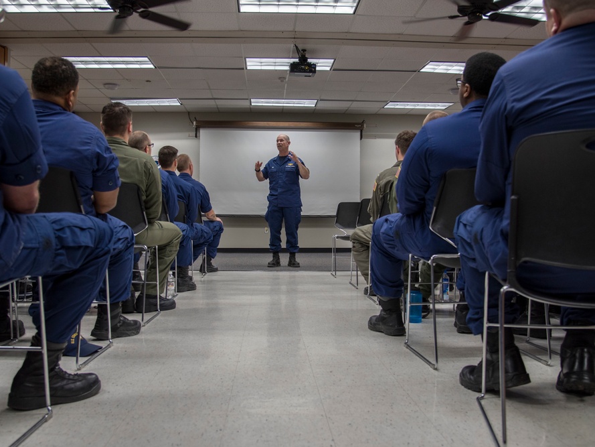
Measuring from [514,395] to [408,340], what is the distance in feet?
2.30

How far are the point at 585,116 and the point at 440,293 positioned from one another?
7.91 feet

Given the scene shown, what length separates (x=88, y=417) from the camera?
131cm

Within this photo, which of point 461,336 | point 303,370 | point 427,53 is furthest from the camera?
point 427,53

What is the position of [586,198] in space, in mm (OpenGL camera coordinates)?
(649, 56, -1031)

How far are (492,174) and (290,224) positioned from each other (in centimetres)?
489

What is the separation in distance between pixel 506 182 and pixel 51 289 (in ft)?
4.60

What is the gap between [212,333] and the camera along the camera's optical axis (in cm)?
238

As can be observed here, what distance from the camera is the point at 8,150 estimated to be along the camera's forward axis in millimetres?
1007

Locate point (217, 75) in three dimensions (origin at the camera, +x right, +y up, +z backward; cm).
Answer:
(-114, 209, -636)

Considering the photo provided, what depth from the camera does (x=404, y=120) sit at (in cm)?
880

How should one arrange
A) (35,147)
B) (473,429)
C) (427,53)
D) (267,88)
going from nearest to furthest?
(35,147), (473,429), (427,53), (267,88)

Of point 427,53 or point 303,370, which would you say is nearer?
point 303,370

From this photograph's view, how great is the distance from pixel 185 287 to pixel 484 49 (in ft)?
14.6

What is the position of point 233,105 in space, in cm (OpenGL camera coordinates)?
(-113, 210, -803)

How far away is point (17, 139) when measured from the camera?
1.01 m

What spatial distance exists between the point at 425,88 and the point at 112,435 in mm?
6818

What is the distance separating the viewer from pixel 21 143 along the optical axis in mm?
1025

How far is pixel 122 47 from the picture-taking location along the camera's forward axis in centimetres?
532

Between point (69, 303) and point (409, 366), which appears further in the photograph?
point (409, 366)

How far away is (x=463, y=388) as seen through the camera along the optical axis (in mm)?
1610

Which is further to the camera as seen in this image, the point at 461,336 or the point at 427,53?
the point at 427,53

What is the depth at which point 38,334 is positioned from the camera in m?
1.49
